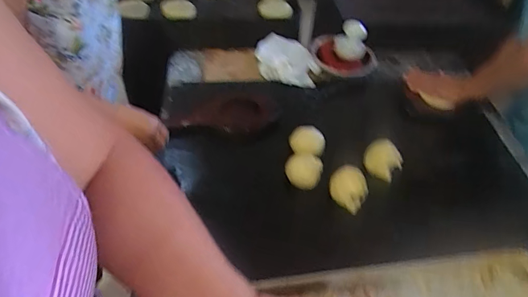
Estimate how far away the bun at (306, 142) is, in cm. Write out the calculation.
Endpoints: (288, 141), (325, 141)
Actual size ≈ 8.2 cm
Size in pixels = 325 − 288 = 37 px
Focal length ≈ 380 px
Depth = focal length × actual size ÷ size in pixels = 380 × 8.2 ÷ 37 = 84.2 cm
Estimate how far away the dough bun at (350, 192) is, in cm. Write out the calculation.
Endpoints: (330, 176), (365, 200)
Actual size ≈ 8.6 cm
Size in pixels = √((365 − 330)² + (200 − 176)²) = 42 px
Depth = focal length × actual size ÷ size in pixels = 380 × 8.6 ÷ 42 = 77.8 cm
